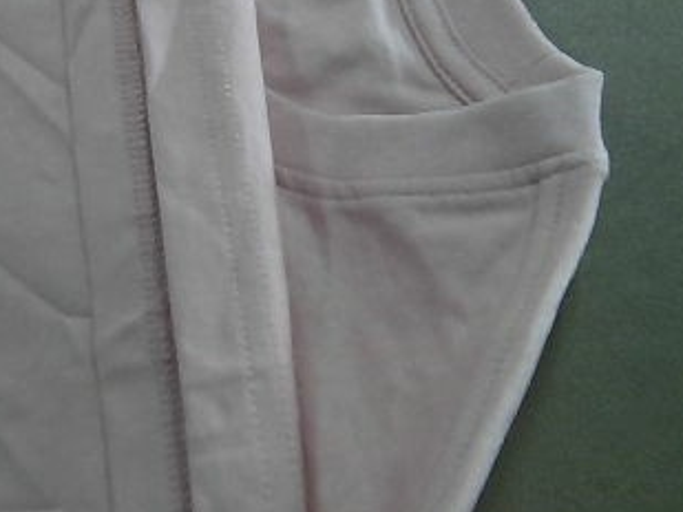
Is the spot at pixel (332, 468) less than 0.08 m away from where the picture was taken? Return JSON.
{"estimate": false}
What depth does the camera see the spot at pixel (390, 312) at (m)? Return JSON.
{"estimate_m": 0.214}
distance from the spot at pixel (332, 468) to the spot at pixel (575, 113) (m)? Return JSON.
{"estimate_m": 0.089}
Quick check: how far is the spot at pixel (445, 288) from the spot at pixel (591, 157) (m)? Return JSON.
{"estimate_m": 0.041}
